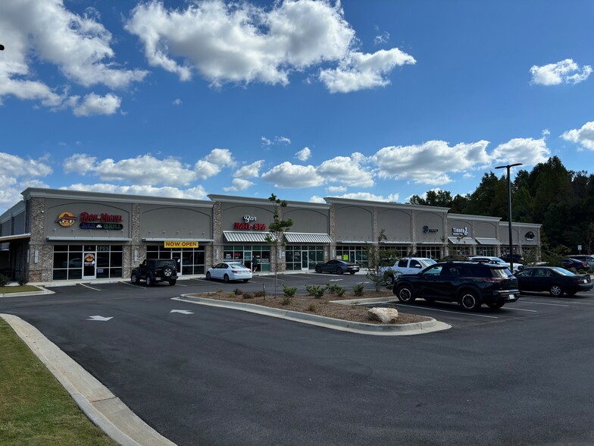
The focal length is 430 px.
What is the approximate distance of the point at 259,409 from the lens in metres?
5.48

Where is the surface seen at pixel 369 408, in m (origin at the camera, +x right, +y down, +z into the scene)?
(0.94, 2.41, 5.55)

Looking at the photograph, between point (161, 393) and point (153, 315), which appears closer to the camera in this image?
point (161, 393)

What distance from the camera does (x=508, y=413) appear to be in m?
5.38

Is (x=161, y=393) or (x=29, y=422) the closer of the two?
(x=29, y=422)

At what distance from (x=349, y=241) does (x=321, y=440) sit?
4290 centimetres

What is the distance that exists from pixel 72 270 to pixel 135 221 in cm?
588

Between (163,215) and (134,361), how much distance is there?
2927 cm

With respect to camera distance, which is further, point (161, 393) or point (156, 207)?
point (156, 207)

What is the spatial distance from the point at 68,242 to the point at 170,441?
30.9 meters

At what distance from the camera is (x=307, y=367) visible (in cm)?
754

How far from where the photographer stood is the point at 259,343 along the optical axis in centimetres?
948

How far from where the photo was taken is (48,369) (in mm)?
7031

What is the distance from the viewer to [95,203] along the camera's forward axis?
3275cm

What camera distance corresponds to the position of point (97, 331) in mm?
11164

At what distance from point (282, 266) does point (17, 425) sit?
37.1 metres

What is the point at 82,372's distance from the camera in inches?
283

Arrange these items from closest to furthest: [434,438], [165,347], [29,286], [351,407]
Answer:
[434,438] < [351,407] < [165,347] < [29,286]

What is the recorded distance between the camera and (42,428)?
15.0 ft

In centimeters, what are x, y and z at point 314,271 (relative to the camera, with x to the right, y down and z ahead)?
(171, 491, 4278)

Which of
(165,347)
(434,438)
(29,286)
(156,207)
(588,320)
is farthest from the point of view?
(156,207)

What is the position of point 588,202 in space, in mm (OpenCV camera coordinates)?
(51147, -3525, 74750)

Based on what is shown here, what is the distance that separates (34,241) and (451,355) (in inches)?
1199
